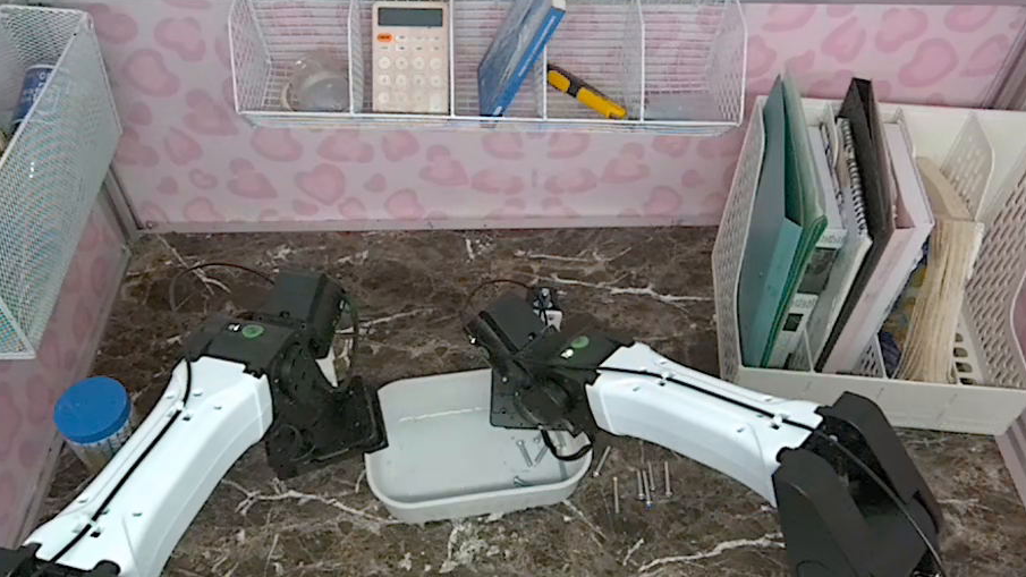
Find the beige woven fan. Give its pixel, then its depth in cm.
(942, 298), 92.7 cm
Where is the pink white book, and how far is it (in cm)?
(908, 240), 81.0 cm
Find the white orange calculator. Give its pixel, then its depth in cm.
(409, 40), 96.7 cm
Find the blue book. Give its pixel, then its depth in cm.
(518, 58), 91.2 cm
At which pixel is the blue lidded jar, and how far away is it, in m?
(84, 406), 0.807 m
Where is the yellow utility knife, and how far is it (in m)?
(564, 79), 1.001 m
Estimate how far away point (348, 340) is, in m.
1.11
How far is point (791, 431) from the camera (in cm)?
55.9
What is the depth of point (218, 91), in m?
1.10
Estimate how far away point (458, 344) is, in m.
1.10
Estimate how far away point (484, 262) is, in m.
1.19
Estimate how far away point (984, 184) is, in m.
0.94
